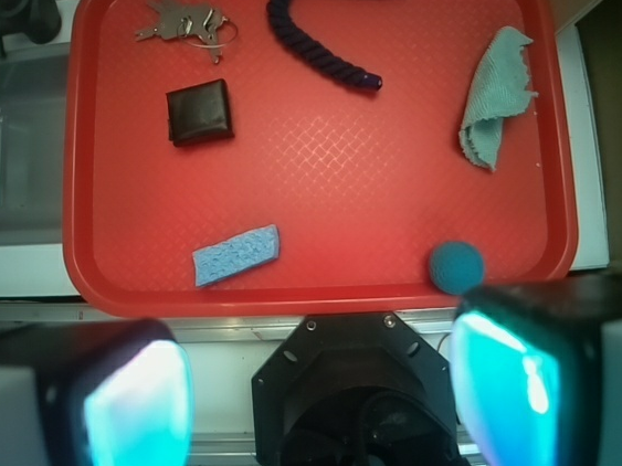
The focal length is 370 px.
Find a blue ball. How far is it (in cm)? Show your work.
Pixel: (455, 261)
Edges: (430, 268), (484, 268)
Size in the image = 484 − 430 = 54 px
Actual size ≈ 4.1 cm
Depth = focal length × actual size / size in the image = 370 × 4.1 / 54 = 28.1 cm
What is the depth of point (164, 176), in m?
0.30
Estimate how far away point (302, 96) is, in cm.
30.3
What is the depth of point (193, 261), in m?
0.28
